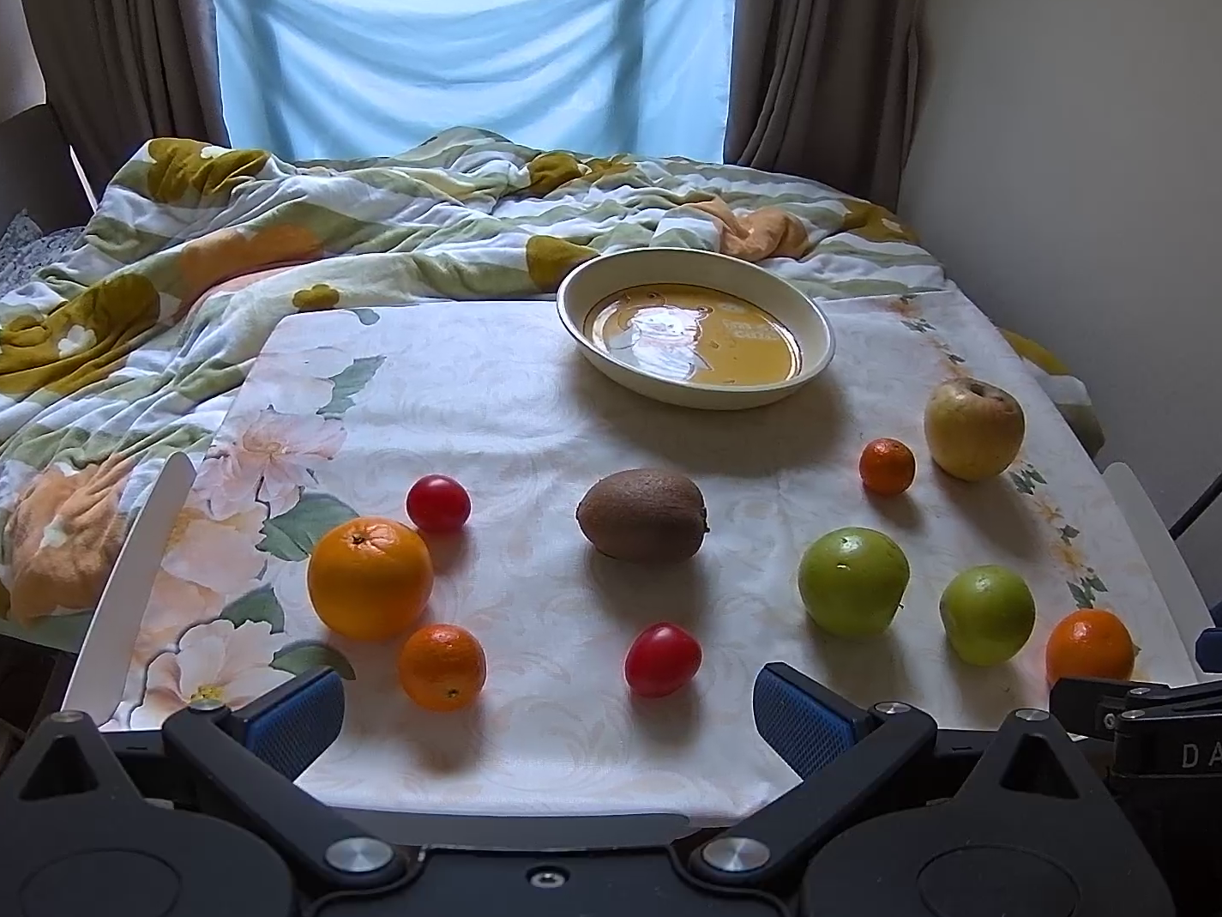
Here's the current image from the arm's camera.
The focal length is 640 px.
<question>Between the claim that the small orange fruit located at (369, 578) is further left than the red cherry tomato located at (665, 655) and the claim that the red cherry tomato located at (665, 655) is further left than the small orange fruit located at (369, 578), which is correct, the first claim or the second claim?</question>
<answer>the first claim</answer>
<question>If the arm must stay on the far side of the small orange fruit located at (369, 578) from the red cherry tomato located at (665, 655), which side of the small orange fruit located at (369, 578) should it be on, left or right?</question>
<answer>left</answer>
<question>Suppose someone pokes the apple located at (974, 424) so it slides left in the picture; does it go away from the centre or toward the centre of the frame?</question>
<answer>toward the centre</answer>
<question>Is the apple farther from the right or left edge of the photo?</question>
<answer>left</answer>
